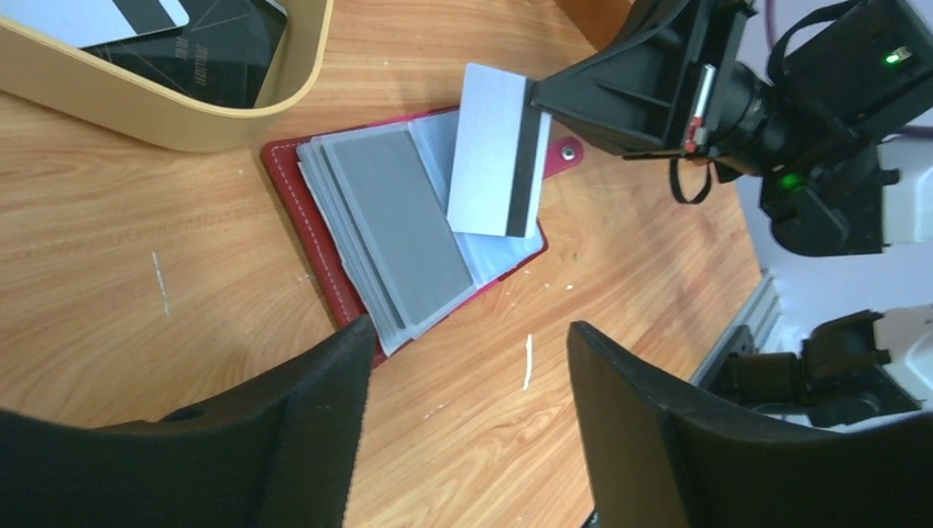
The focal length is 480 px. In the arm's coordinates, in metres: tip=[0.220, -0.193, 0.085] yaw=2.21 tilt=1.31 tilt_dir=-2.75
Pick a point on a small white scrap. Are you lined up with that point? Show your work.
Small white scrap: pixel (529, 352)
Going straight down, the gripper lands at: (347, 353)
Gap right in the image ≈ 0.122 m
Gap up in the image ≈ 0.017 m
Image right, in the arm's axes = (cos(yaw), sin(yaw)) = (cos(2.21), sin(2.21)) = (-0.597, 0.803)
Image up, in the arm's axes = (-sin(yaw), cos(yaw)) = (-0.803, -0.597)
Move = gap right · image right + gap up · image up = 0.122 · (-0.597, 0.803) + 0.017 · (-0.803, -0.597) = (-0.086, 0.088) m
Target = tip + move = (0.220, -0.193) + (-0.086, 0.088) = (0.134, -0.105) m
Distance to move = √((-0.086)² + 0.088²) = 0.123 m
Lined up (within 0.02 m)? 0.123 ≥ 0.02, so no
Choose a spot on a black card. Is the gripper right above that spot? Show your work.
Black card: pixel (205, 59)
Going straight down, the gripper lands at: (347, 353)
Gap right in the image ≈ -0.082 m
Gap up in the image ≈ 0.088 m
Image right, in the arm's axes = (cos(yaw), sin(yaw)) = (cos(2.21), sin(2.21)) = (-0.597, 0.803)
Image up, in the arm's axes = (-sin(yaw), cos(yaw)) = (-0.803, -0.597)
Move = gap right · image right + gap up · image up = -0.082 · (-0.597, 0.803) + 0.088 · (-0.803, -0.597) = (-0.022, -0.118) m
Target = tip + move = (0.220, -0.193) + (-0.022, -0.118) = (0.198, -0.311) m
Distance to move = √((-0.022)² + (-0.118)²) = 0.120 m
Lined up (within 0.02 m)? 0.120 ≥ 0.02, so no
